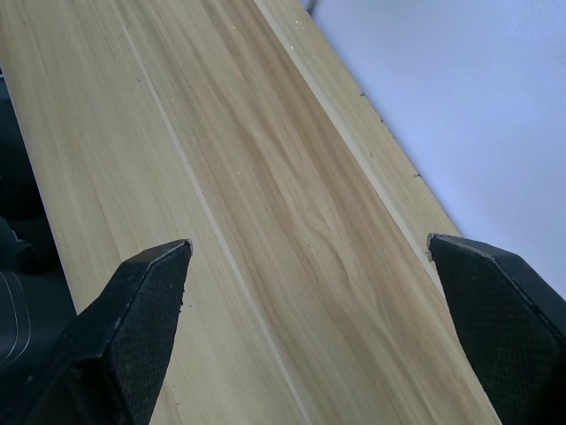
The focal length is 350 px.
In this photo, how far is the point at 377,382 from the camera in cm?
23.4

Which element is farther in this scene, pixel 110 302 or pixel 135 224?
pixel 135 224

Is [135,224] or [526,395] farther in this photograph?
[135,224]

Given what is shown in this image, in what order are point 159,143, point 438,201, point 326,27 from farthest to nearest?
point 326,27 > point 438,201 > point 159,143

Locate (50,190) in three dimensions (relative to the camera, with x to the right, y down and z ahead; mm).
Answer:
(-153, -14, 226)

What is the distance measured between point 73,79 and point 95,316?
0.268m

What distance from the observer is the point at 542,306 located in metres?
0.062

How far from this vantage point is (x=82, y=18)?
0.289 m

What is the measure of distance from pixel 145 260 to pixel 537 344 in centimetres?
7.9

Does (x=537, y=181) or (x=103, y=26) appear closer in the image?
(x=537, y=181)

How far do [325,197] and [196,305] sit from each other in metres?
0.129

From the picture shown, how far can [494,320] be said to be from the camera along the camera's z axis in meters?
0.072

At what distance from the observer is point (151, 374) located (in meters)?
0.070

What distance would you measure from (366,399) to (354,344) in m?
0.035

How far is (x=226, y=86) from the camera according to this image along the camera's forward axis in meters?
0.301

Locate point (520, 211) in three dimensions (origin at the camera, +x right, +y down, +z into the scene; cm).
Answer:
(17.6, 0.0, 25.6)

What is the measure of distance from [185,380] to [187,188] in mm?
127

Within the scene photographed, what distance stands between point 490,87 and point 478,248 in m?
0.217

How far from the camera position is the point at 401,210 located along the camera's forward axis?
29.8 cm

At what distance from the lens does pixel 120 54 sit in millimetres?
284

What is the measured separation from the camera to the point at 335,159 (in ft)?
0.987

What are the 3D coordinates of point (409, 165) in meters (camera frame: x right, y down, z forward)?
(0.117, -0.043, 0.322)

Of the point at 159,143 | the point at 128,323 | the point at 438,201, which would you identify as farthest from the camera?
the point at 438,201
